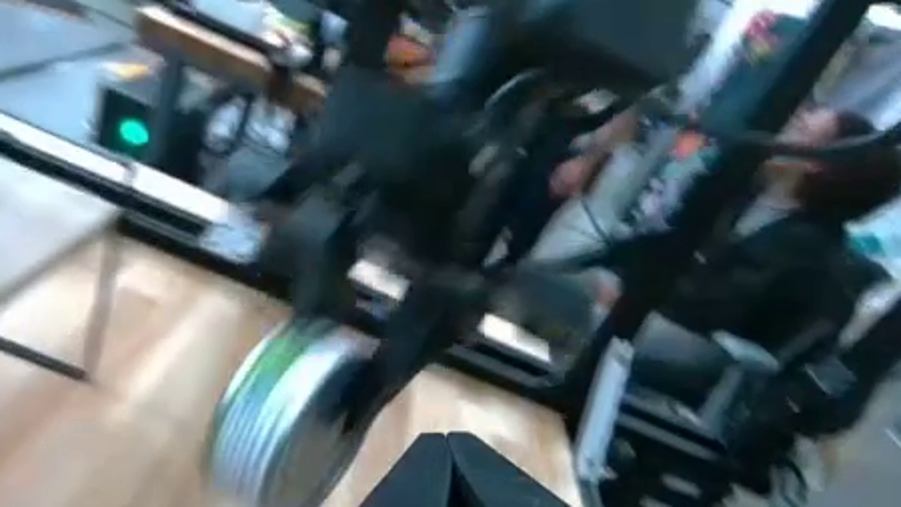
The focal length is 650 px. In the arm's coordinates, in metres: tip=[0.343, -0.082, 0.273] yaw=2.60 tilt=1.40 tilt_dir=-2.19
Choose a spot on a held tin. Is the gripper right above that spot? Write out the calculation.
Held tin: at (283, 419)
Going straight down, the gripper lands: below the picture
Offset right in the picture ≈ -0.018 m
Offset up in the picture ≈ 0.112 m
Picture right, in the arm's axes = (cos(yaw), sin(yaw)) = (cos(2.60), sin(2.60)) = (-0.857, 0.516)
Picture up, in the arm's axes = (-sin(yaw), cos(yaw)) = (-0.516, -0.857)
Move = offset right · picture right + offset up · picture up = -0.018 · (-0.857, 0.516) + 0.112 · (-0.516, -0.857) = (-0.042, -0.105) m
New position = tip + move = (0.343, -0.082) + (-0.042, -0.105) = (0.301, -0.187) m
Length of the move = √((-0.042)² + (-0.105)²) = 0.113 m
Lined up (within 0.02 m)? 0.113 ≥ 0.02, so no
